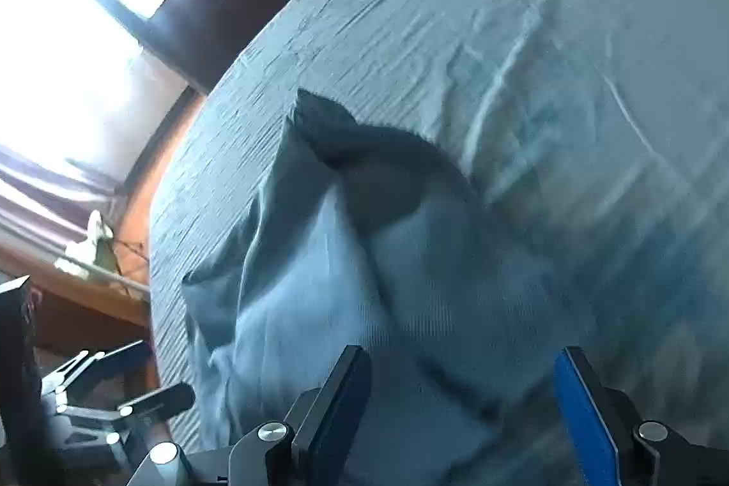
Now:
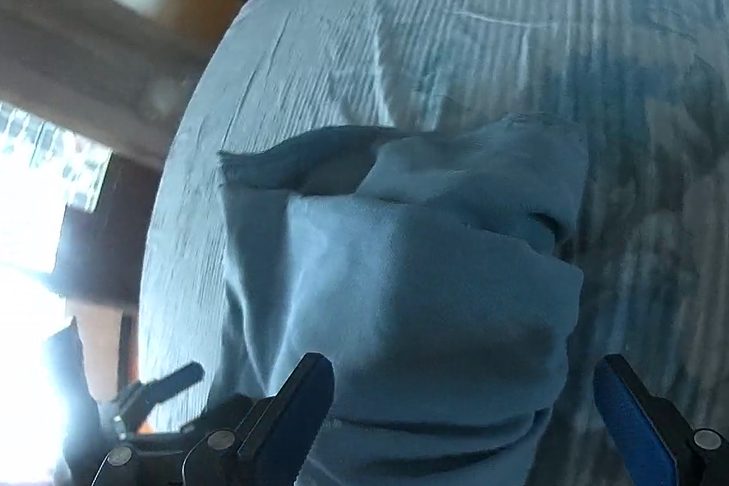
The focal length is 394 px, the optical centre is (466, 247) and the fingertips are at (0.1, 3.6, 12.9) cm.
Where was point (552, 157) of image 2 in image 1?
[537, 349]
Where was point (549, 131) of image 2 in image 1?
[558, 318]
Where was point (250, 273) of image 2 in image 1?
[268, 224]
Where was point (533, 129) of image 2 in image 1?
[547, 307]
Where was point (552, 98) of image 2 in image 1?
[613, 249]
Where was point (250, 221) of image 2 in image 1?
[292, 177]
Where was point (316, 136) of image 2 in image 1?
[386, 137]
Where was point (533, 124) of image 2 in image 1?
[553, 300]
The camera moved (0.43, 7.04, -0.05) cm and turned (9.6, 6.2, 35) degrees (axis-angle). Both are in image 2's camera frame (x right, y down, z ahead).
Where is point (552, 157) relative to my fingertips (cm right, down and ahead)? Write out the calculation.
Match in image 1: (537, 349)
Lens distortion: small
With the camera's turn undone = (537, 349) rotated by (-9.6, -6.2, -35) degrees = (565, 366)
Shift in y = 366 - 157 = 209 px
Pixels from centre = 366 - 247 = 119 px
Depth = (focal length * move down - pixels from centre * move ahead) / shift = (394 * 7.04 - 119 * (-0.05)) / 209 = (2773.76 - (-5.95)) / 209 = 2779.71 / 209 = 13.3 cm
Right of the camera ≈ 3.0 cm
Down from the camera ≈ -3.2 cm
Offset = (right, down, depth) - fingertips = (3.0, -3.2, 13.3) - (0.1, 3.6, 12.9) = (2.9, -6.8, 0.4) cm
Would closing now pinch that exact spot? no
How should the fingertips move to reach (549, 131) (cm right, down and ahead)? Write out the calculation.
Match in image 1: (558, 318)
Lens distortion: small
With the camera's turn undone = (558, 318) rotated by (-9.6, -6.2, -35) degrees = (562, 327)
Shift in y = 327 - 131 = 196 px
Pixels from centre = 327 - 247 = 80 px
Depth = (focal length * move down - pixels from centre * move ahead) / shift = (394 * 7.04 - 80 * (-0.05)) / 196 = (2773.76 - (-4)) / 196 = 2777.76 / 196 = 14.2 cm
Right of the camera ≈ 3.1 cm
Down from the camera ≈ -4.4 cm
Offset = (right, down, depth) - fingertips = (3.1, -4.4, 14.2) - (0.1, 3.6, 12.9) = (3.0, -8.0, 1.3) cm
Would closing now pinch that exact spot? no
